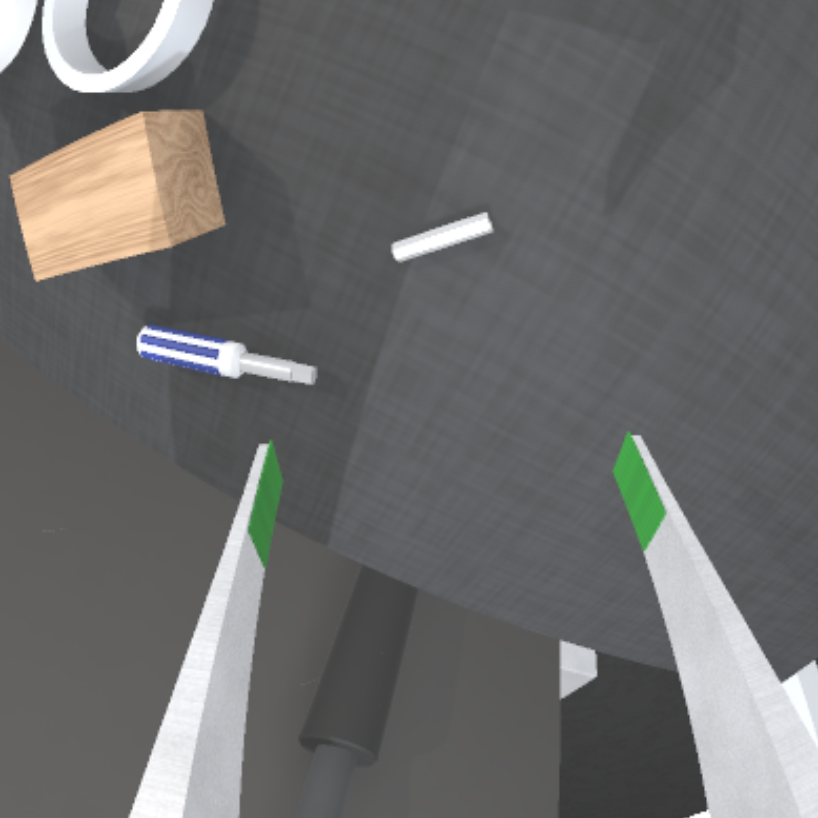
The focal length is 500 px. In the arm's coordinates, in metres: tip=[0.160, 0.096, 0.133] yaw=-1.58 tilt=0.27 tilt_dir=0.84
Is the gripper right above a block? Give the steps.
Block: at (118, 192)
Spot straight below the gripper: (478, 328)
Gap right in the image ≈ -0.142 m
Gap up in the image ≈ 0.067 m
Image right, in the arm's axes = (cos(yaw), sin(yaw)) = (cos(-1.58), sin(-1.58)) = (-0.009, -1.000)
Image up, in the arm's axes = (-sin(yaw), cos(yaw)) = (1.000, -0.009)
Move = gap right · image right + gap up · image up = -0.142 · (-0.009, -1.000) + 0.067 · (1.000, -0.009) = (0.068, 0.141) m
New position = tip + move = (0.160, 0.096) + (0.068, 0.141) = (0.228, 0.237) m
Distance to move = √(0.068² + 0.141²) = 0.157 m
Lined up (within 0.02 m)? 0.157 ≥ 0.02, so no
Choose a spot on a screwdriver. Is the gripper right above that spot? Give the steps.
Screwdriver: at (215, 356)
Spot straight below the gripper: (478, 328)
Gap right in the image ≈ -0.121 m
Gap up in the image ≈ -0.015 m
Image right, in the arm's axes = (cos(yaw), sin(yaw)) = (cos(-1.58), sin(-1.58)) = (-0.009, -1.000)
Image up, in the arm's axes = (-sin(yaw), cos(yaw)) = (1.000, -0.009)
Move = gap right · image right + gap up · image up = -0.121 · (-0.009, -1.000) + (-0.015) · (1.000, -0.009) = (-0.014, 0.121) m
New position = tip + move = (0.160, 0.096) + (-0.014, 0.121) = (0.146, 0.217) m
Distance to move = √((-0.014)² + 0.121²) = 0.122 m
Lined up (within 0.02 m)? 0.122 ≥ 0.02, so no
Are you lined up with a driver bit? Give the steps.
Driver bit: at (442, 236)
Spot straight below the gripper: (478, 328)
Gap right in the image ≈ -0.015 m
Gap up in the image ≈ 0.041 m
Image right, in the arm's axes = (cos(yaw), sin(yaw)) = (cos(-1.58), sin(-1.58)) = (-0.009, -1.000)
Image up, in the arm's axes = (-sin(yaw), cos(yaw)) = (1.000, -0.009)
Move = gap right · image right + gap up · image up = -0.015 · (-0.009, -1.000) + 0.041 · (1.000, -0.009) = (0.041, 0.015) m
New position = tip + move = (0.160, 0.096) + (0.041, 0.015) = (0.201, 0.111) m
Distance to move = √(0.041² + 0.015²) = 0.044 m
Lined up (within 0.02 m)? 0.044 ≥ 0.02, so no
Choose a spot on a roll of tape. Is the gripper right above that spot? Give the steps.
Roll of tape: at (175, 15)
Spot straight below the gripper: (478, 328)
Gap right in the image ≈ -0.122 m
Gap up in the image ≈ 0.138 m
Image right, in the arm's axes = (cos(yaw), sin(yaw)) = (cos(-1.58), sin(-1.58)) = (-0.009, -1.000)
Image up, in the arm's axes = (-sin(yaw), cos(yaw)) = (1.000, -0.009)
Move = gap right · image right + gap up · image up = -0.122 · (-0.009, -1.000) + 0.138 · (1.000, -0.009) = (0.139, 0.121) m
New position = tip + move = (0.160, 0.096) + (0.139, 0.121) = (0.299, 0.217) m
Distance to move = √(0.139² + 0.121²) = 0.184 m
Lined up (within 0.02 m)? 0.184 ≥ 0.02, so no
